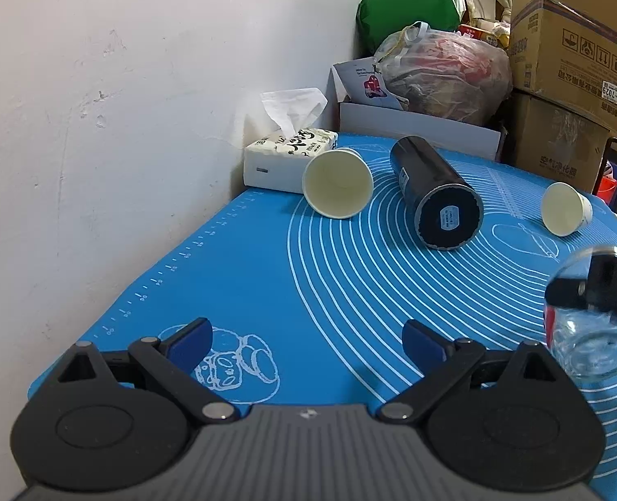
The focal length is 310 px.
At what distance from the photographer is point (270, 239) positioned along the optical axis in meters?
0.272

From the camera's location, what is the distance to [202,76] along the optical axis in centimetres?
25.6

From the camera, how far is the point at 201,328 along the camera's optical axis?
0.398 feet

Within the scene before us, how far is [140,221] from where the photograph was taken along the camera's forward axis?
0.773 ft

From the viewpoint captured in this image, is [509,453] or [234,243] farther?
[234,243]

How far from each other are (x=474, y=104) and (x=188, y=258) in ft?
2.085

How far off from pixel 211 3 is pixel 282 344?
321 millimetres

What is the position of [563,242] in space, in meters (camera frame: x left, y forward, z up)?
(-0.320, 0.282, 0.009)

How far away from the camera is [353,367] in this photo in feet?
0.542

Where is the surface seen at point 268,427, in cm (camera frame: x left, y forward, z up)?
(0.8, 5.5, -3.6)

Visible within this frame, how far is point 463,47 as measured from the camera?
0.521 metres

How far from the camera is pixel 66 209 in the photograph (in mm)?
164

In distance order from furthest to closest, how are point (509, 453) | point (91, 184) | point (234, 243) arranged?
point (234, 243) → point (91, 184) → point (509, 453)

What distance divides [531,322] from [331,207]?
8.40 inches

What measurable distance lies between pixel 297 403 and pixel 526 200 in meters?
0.447

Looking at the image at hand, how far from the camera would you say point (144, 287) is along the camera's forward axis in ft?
0.696

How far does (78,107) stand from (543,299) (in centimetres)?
39.5

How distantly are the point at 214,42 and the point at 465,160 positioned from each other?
1.602 ft

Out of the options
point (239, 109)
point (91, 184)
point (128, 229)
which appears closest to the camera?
point (91, 184)

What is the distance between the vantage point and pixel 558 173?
52.1cm

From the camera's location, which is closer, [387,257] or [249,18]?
[387,257]

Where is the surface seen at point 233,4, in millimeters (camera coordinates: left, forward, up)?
(84, 248, 273)

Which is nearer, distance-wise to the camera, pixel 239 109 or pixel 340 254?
pixel 340 254
